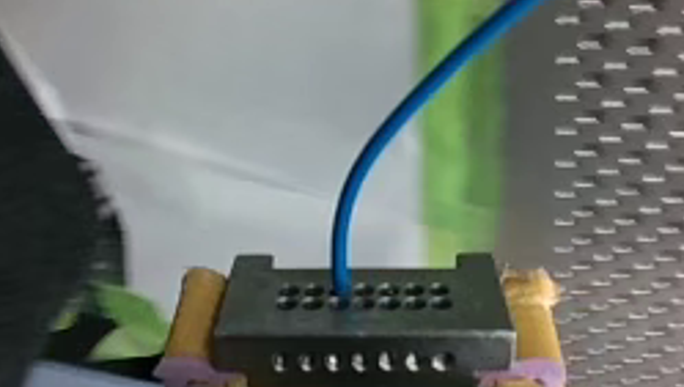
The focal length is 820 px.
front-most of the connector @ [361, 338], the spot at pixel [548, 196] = the connector @ [361, 338]
